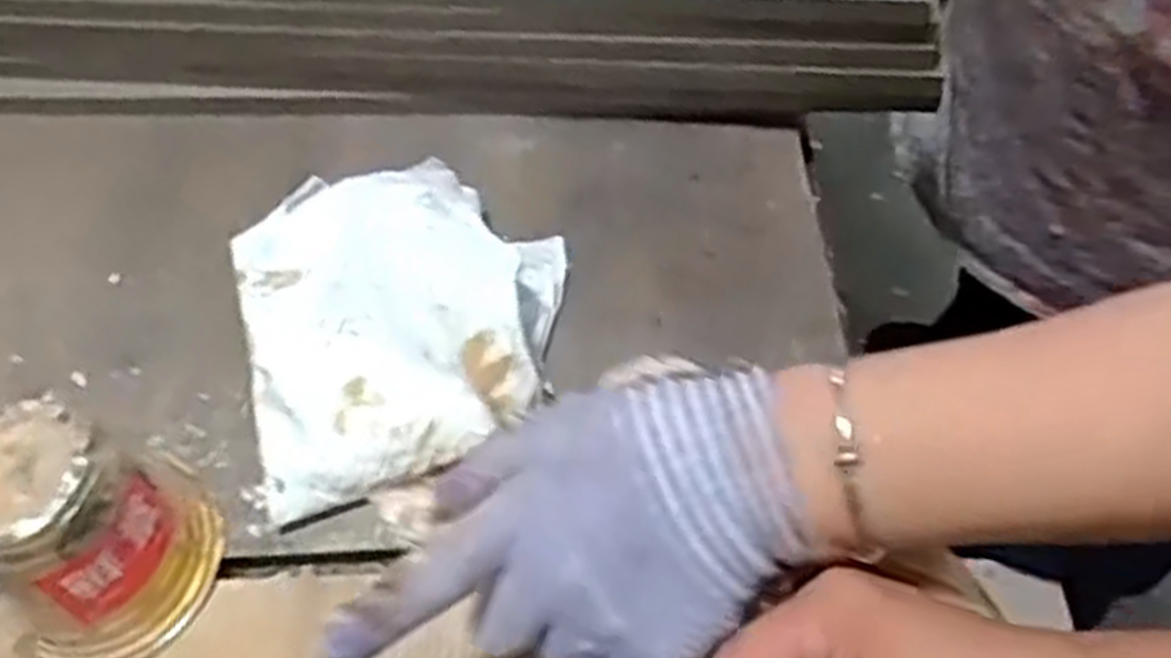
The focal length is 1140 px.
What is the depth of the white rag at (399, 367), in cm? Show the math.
Endpoints: (318, 177), (318, 520)
Real size ≈ 15.7 cm
Size in the image = 520 - 177 = 343 px
Distance from the camera = focal length × real size / size in the image = 1140 × 15.7 / 343 = 52.2 cm
